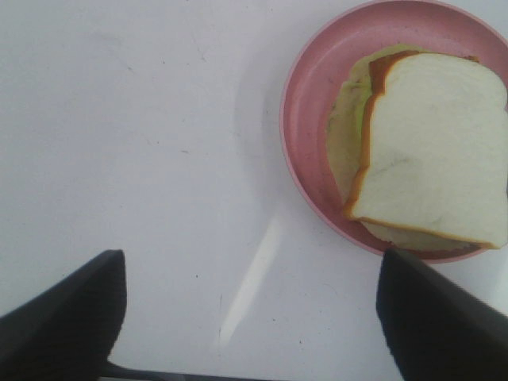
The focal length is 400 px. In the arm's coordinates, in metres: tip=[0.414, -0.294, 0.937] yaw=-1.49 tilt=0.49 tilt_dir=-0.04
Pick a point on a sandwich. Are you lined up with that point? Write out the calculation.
Sandwich: pixel (428, 152)
Going straight down, the gripper lands at: (232, 244)
Error right in the image ~ 0.137 m
Error up in the image ~ 0.067 m
Image right, in the arm's axes = (cos(yaw), sin(yaw)) = (cos(-1.49), sin(-1.49)) = (0.081, -0.997)
Image up, in the arm's axes = (-sin(yaw), cos(yaw)) = (0.997, 0.081)
Move = error right * image right + error up * image up = 0.137 * (0.081, -0.997) + 0.067 * (0.997, 0.081) = (0.078, -0.131) m
Target = tip + move = (0.414, -0.294) + (0.078, -0.131) = (0.492, -0.425) m
Distance to move = sqrt(0.078**2 + (-0.131)**2) = 0.152 m
Lined up (within 0.02 m)? 0.152 >= 0.02, so no
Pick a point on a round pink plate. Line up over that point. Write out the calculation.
Round pink plate: pixel (309, 103)
Going straight down, the gripper lands at: (232, 244)
Error right in the image ~ 0.064 m
Error up in the image ~ 0.116 m
Image right, in the arm's axes = (cos(yaw), sin(yaw)) = (cos(-1.49), sin(-1.49)) = (0.081, -0.997)
Image up, in the arm's axes = (-sin(yaw), cos(yaw)) = (0.997, 0.081)
Move = error right * image right + error up * image up = 0.064 * (0.081, -0.997) + 0.116 * (0.997, 0.081) = (0.121, -0.054) m
Target = tip + move = (0.414, -0.294) + (0.121, -0.054) = (0.535, -0.348) m
Distance to move = sqrt(0.121**2 + (-0.054)**2) = 0.133 m
Already lined up (within 0.02 m)? 0.133 >= 0.02, so no
